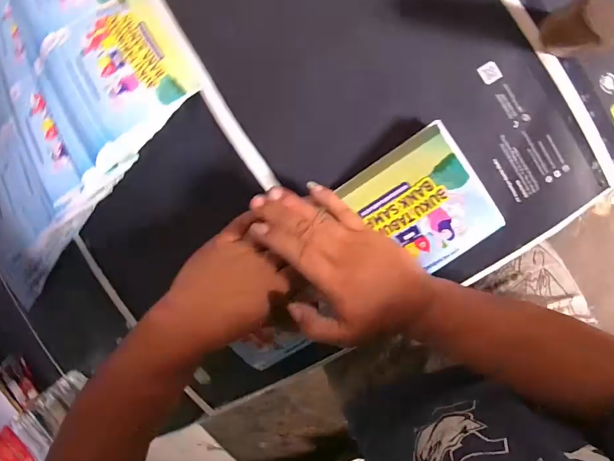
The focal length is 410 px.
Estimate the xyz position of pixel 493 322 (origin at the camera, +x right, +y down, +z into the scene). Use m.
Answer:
(0.150, 0.078, 0.301)

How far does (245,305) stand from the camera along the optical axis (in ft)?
1.04

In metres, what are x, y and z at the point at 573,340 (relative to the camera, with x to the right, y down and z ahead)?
(0.201, 0.091, 0.255)

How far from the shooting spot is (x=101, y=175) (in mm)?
401

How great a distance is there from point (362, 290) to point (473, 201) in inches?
4.70

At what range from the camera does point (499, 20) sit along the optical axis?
29.5 centimetres

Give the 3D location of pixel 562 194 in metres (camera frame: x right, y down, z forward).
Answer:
(0.233, -0.031, 0.317)

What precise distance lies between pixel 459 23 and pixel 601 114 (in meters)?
0.16

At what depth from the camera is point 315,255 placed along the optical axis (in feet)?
1.01

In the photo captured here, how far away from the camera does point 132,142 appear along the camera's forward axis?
0.40m

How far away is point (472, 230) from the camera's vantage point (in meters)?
0.33

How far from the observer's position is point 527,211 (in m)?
0.33

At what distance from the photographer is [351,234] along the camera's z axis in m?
0.33

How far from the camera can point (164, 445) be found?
1.67m
